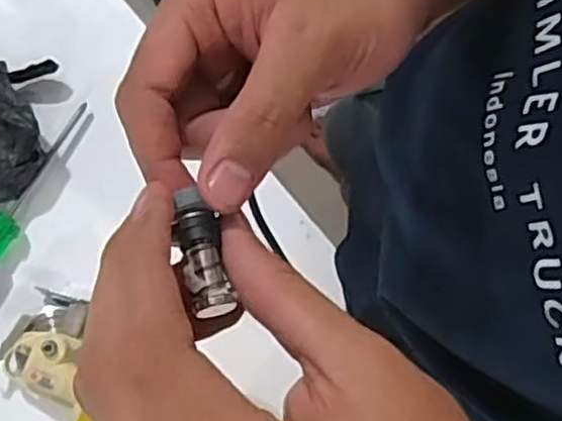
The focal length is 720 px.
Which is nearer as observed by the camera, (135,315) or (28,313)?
(135,315)

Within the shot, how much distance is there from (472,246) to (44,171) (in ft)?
1.267

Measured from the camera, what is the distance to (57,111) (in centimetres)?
62.5

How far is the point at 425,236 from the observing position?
1.389 feet

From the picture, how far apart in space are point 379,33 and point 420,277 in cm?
21.3

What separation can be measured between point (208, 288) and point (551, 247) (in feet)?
0.514

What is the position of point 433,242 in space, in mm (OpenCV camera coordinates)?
(84, 17, 416)

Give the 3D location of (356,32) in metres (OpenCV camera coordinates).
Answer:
(0.026, -0.063, 0.249)

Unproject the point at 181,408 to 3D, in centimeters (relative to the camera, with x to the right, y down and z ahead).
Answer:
(-2.4, 4.6, 17.6)

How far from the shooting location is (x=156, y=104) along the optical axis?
0.821 ft

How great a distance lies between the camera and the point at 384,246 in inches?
19.28

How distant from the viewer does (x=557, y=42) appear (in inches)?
12.71

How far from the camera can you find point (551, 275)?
1.014 feet

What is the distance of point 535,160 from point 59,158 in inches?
16.84

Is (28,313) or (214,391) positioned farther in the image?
(28,313)

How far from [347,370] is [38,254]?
45.5 cm

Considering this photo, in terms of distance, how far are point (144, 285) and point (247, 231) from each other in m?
0.058

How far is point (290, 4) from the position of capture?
0.246m

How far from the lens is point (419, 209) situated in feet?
1.394

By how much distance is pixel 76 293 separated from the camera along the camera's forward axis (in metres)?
0.603
